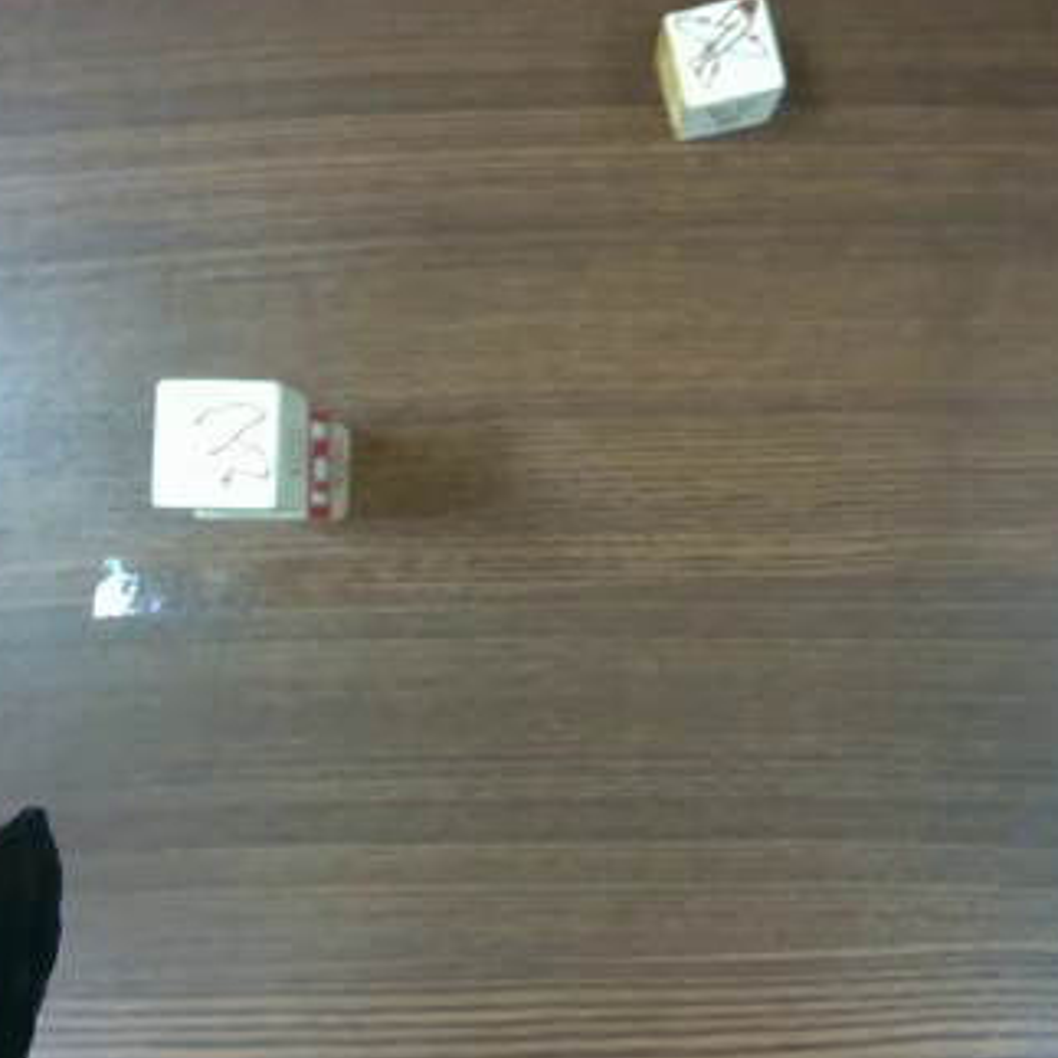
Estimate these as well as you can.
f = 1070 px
Q: Tell me if the cube seen at x=722, y=57 is wider than 20 millimetres.
A: Yes
B: No
A: A
